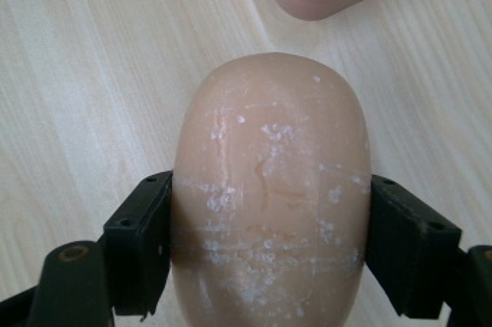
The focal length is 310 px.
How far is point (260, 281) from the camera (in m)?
0.072
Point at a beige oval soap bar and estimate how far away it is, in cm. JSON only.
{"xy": [271, 198], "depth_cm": 7.2}
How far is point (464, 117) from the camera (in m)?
0.156
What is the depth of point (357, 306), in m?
0.153
